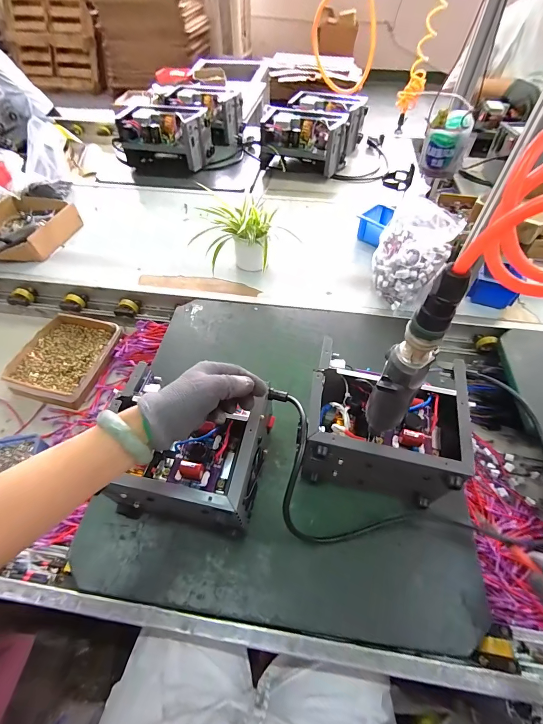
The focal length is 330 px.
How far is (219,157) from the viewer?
1.261 m

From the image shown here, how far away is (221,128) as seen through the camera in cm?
133.1

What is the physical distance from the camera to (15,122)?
1534 millimetres

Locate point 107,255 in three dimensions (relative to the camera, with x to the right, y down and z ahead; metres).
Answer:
(-0.469, -0.304, 0.946)

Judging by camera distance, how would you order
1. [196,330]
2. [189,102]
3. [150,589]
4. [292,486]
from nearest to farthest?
[292,486], [150,589], [196,330], [189,102]

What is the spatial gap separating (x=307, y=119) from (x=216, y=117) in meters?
0.404

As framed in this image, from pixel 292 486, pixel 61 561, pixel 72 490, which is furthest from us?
pixel 61 561

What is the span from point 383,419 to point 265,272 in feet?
1.985

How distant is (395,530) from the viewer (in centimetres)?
50.1

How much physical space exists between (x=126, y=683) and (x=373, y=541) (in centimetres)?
41.9

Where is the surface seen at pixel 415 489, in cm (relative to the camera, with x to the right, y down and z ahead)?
(21.5, 18.9, 49.7)

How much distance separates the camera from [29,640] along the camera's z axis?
2.503 feet

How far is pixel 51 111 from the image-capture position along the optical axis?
1.706 m

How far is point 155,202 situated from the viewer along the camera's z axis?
1194 millimetres

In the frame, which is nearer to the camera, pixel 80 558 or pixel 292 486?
pixel 292 486

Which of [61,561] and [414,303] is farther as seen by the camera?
[414,303]

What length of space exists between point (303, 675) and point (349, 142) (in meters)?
1.562

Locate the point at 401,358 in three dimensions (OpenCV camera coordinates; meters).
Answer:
(0.113, -0.003, 0.289)

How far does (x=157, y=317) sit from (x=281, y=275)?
0.343 meters

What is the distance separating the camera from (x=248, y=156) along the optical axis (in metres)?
1.345

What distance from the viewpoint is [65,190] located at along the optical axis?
1.145 meters

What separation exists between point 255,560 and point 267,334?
43.0cm

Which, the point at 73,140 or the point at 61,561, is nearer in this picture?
the point at 61,561
